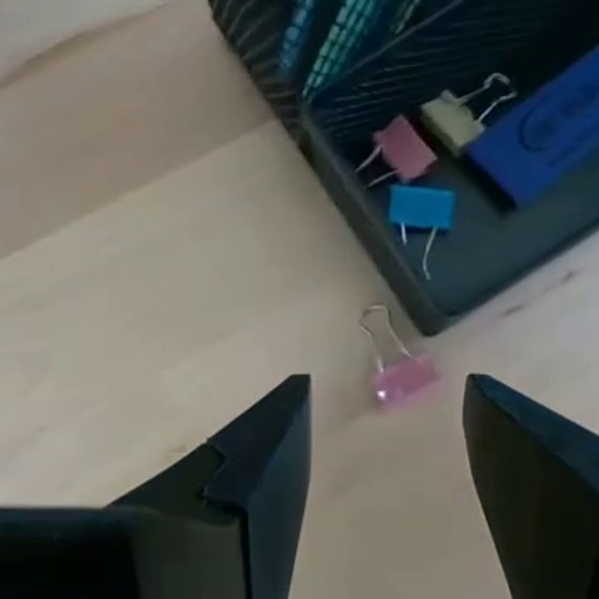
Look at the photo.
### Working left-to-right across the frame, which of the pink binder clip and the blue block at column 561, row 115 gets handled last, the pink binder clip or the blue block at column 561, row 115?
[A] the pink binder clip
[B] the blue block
[B]

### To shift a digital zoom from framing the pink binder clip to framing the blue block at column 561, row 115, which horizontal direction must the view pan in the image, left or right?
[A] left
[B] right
[B]

